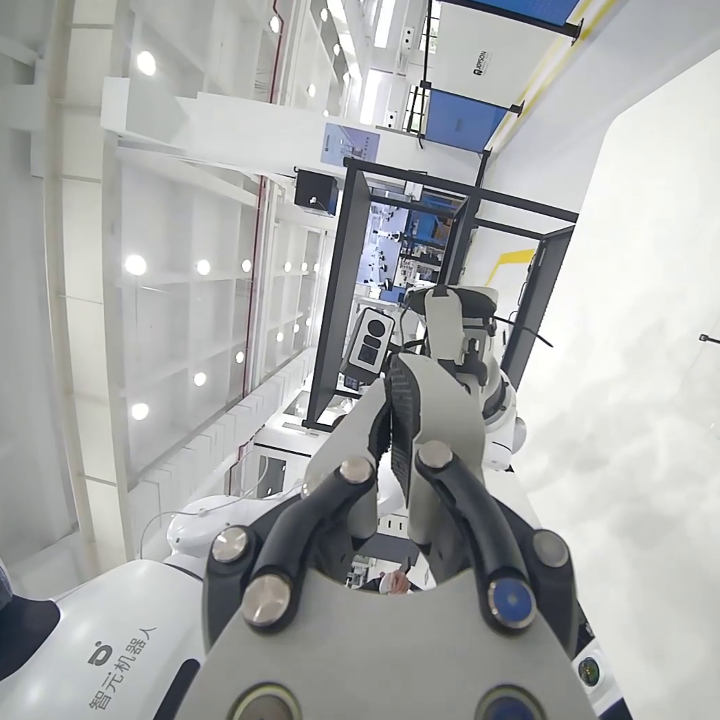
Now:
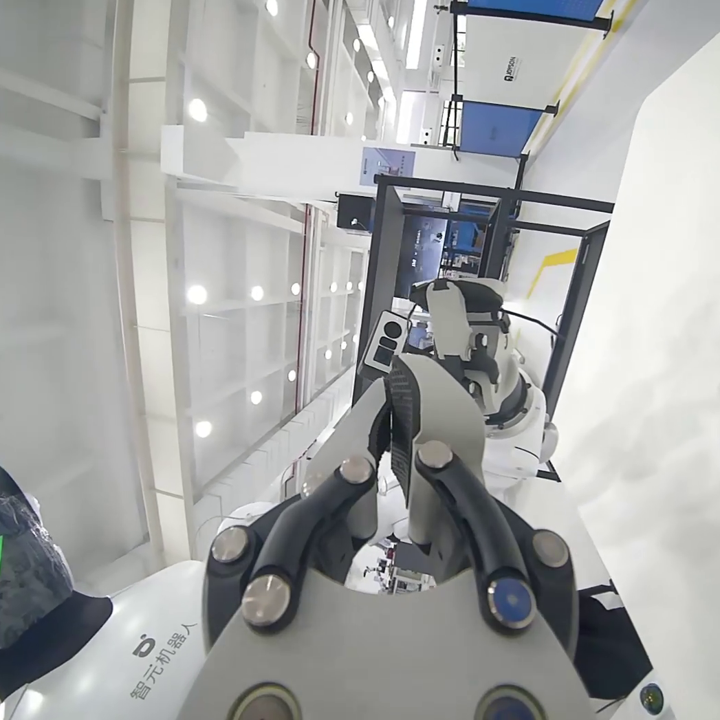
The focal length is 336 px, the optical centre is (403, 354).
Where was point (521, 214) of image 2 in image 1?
[480, 211]
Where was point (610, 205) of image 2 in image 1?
[573, 215]
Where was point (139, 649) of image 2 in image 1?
[94, 657]
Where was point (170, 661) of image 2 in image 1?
[130, 668]
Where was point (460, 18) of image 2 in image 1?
[434, 3]
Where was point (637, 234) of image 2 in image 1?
[600, 246]
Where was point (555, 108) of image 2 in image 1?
[519, 109]
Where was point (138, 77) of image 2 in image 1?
[82, 22]
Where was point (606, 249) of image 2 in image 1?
[568, 257]
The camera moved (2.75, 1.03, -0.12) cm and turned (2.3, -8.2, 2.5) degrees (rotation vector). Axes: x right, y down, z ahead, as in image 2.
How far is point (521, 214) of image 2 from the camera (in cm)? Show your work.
In image 1: (480, 211)
Lens distortion: small
Corrected for the turn = (480, 211) rotated by (-2.3, 8.2, -2.5) degrees = (525, 217)
Disparity in x = 525 - 521 = 4 px, too small to triangulate
Estimated depth ≈ 379.0 cm
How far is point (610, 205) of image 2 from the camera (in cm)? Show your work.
In image 1: (573, 215)
Lens distortion: too large to triangulate
Estimated depth ≈ 83.0 cm
